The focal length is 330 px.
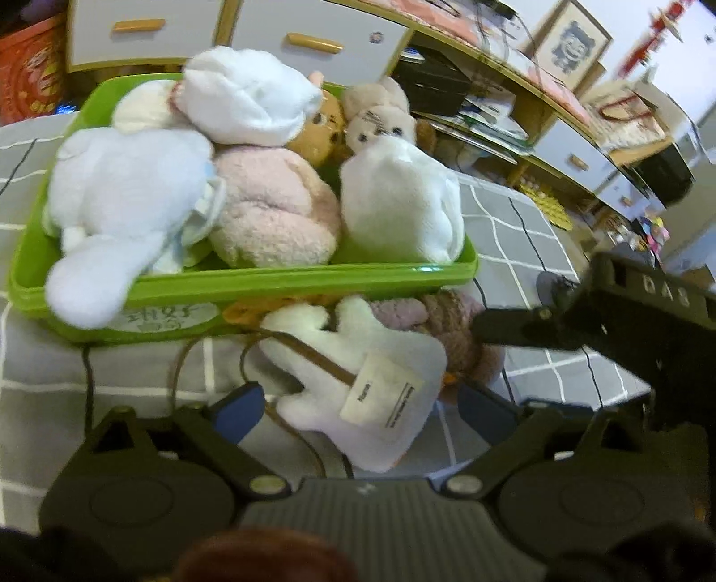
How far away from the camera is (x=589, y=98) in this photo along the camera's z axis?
0.929 metres

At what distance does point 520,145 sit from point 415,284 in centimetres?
94.3

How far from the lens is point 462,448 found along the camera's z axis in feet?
0.648

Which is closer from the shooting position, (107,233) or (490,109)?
(107,233)

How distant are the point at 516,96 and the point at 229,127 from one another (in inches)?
41.78

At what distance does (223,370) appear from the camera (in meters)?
0.160

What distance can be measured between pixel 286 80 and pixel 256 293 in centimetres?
11.3

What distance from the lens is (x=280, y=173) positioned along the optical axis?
0.519 feet

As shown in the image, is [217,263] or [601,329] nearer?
[601,329]

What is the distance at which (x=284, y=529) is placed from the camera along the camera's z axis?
0.045 meters

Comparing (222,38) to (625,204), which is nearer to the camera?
(222,38)

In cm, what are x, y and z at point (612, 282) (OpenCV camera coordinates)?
(8.2, -0.8, 8.8)

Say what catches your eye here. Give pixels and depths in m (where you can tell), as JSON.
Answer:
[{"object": "green bin", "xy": [249, 279], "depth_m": 0.126}, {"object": "mauve plush", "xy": [448, 327], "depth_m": 0.181}, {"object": "brown cord", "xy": [243, 360]}, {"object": "paper tag", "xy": [358, 389], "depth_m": 0.150}]

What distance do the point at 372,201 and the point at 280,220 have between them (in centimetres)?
4.8

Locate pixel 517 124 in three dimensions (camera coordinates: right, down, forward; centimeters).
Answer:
(48.3, -58.1, 86.3)

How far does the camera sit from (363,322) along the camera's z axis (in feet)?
0.542

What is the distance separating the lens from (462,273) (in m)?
0.181

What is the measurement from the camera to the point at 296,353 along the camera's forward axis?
0.497 feet
